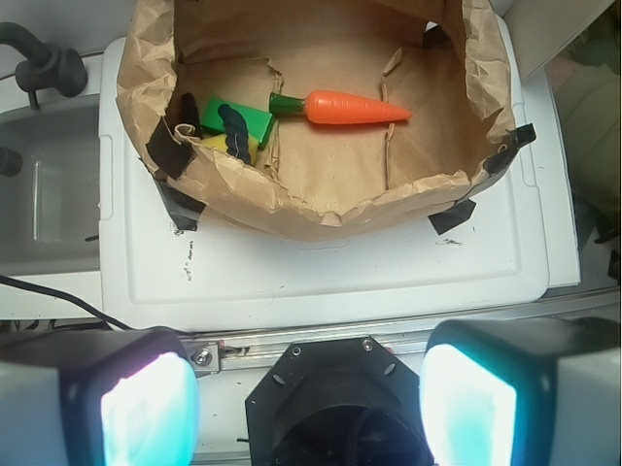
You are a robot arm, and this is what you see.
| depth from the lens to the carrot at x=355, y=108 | 27.5 centimeters. |
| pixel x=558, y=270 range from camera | 28.1 centimeters. |
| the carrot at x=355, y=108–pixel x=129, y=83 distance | 17.6 centimeters. |
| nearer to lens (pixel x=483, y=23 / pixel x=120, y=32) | Pixel x=483, y=23. |
